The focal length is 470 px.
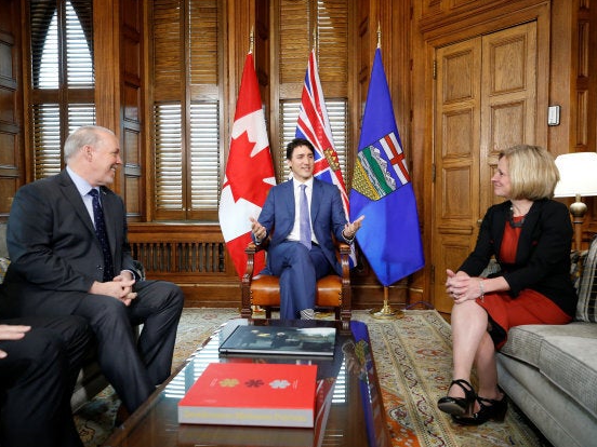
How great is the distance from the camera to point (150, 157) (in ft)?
14.7

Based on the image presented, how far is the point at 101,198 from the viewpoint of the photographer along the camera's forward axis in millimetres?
2144

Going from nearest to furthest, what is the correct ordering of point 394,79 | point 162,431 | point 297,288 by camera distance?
point 162,431, point 297,288, point 394,79

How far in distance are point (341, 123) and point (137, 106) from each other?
1922 millimetres

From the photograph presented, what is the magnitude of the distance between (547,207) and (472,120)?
1855 millimetres

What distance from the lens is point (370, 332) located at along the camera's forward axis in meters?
3.35

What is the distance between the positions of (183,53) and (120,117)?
2.88 feet

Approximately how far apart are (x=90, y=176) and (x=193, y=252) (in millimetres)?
2259

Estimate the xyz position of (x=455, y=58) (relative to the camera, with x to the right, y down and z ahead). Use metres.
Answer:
(1.26, -1.32, 3.77)

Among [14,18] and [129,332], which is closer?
[129,332]

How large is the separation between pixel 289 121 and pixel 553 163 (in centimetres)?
277

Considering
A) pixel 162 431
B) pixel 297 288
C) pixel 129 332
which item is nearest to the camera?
pixel 162 431

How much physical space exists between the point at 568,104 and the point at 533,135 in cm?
30

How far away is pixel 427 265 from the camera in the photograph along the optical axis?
3979mm

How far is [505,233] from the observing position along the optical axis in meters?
2.14

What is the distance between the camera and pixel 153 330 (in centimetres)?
205

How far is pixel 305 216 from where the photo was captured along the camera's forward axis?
309 cm

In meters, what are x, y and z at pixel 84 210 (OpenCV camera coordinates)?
(-0.91, -0.06, 2.01)

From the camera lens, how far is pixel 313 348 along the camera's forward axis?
155 centimetres

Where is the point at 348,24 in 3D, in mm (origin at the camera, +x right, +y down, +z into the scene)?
(467, -1852, 4355)

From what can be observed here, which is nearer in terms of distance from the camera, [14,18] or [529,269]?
[529,269]

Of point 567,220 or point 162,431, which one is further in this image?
point 567,220

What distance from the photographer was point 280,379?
3.89 feet
